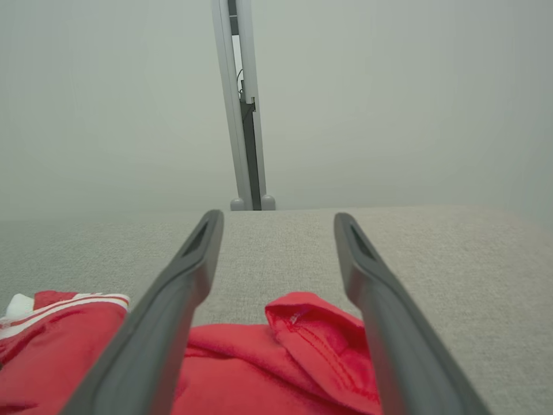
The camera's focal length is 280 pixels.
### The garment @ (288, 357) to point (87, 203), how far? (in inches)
Around 33.3 in.

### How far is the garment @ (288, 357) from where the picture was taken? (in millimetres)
I'd estimate 160 mm.

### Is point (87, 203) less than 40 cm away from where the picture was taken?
nope

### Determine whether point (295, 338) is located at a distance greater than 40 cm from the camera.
nope

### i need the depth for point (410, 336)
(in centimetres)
Around 6.3 cm.

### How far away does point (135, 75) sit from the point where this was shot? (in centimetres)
Looks like 64.9 cm.

